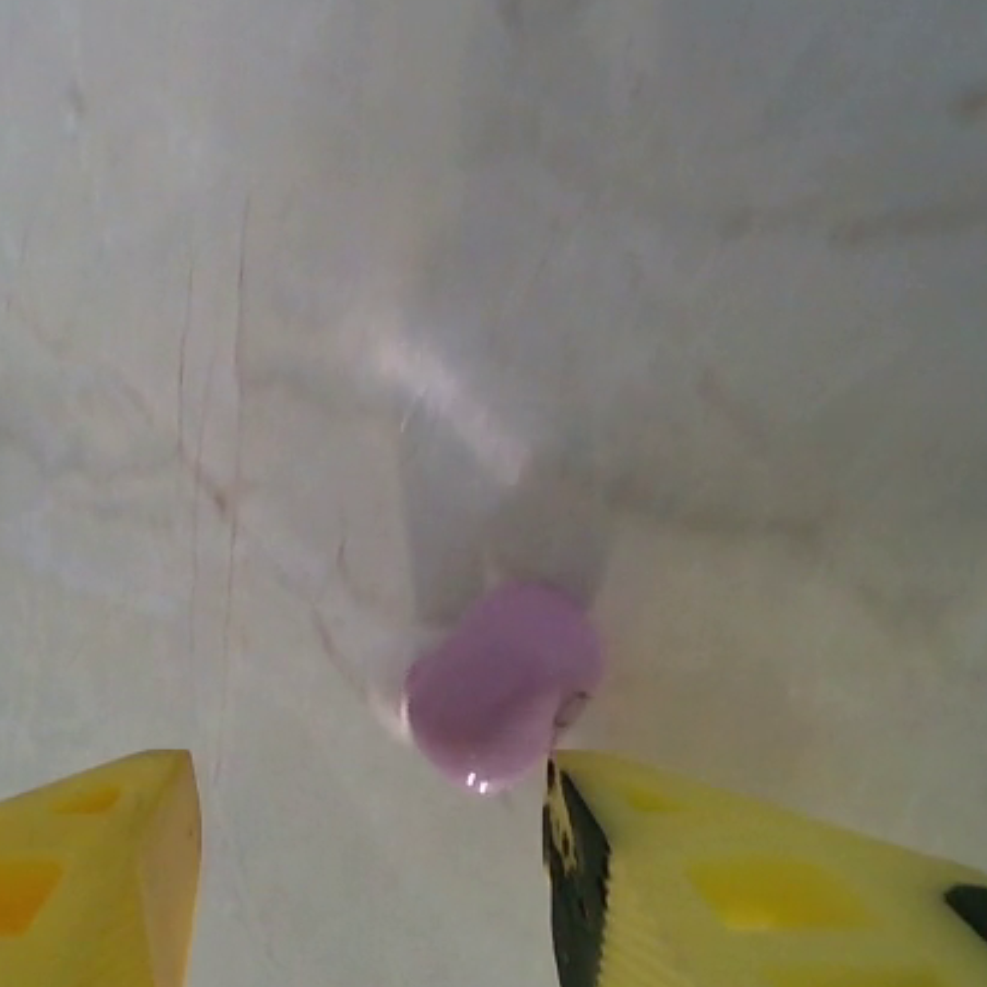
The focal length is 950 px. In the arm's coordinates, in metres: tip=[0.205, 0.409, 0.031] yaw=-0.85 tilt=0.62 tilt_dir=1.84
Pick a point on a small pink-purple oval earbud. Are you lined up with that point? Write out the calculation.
Small pink-purple oval earbud: pixel (491, 695)
Where the gripper would land if it went straight down: (442, 735)
Gap right in the picture ≈ 0.005 m
Gap up in the picture ≈ 0.006 m
Picture right, in the arm's axes = (cos(yaw), sin(yaw)) = (cos(-0.85), sin(-0.85)) = (0.660, -0.751)
Picture up, in the arm's axes = (-sin(yaw), cos(yaw)) = (0.751, 0.660)
Move = gap right × picture right + gap up × picture up = 0.005 × (0.660, -0.751) + 0.006 × (0.751, 0.660) = (0.008, 0.000) m
New position = tip + move = (0.205, 0.409) + (0.008, 0.000) = (0.213, 0.409) m
Distance to move = √(0.008² + 0.000²) = 0.008 m
Lined up (within 0.02 m)? 0.008 < 0.02, so yes
